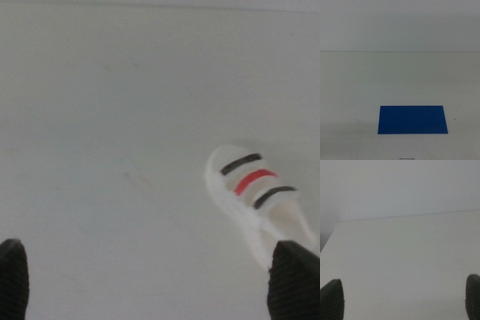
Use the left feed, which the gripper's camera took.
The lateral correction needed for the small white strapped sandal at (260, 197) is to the right.
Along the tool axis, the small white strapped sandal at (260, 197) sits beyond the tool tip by 20.3 cm.
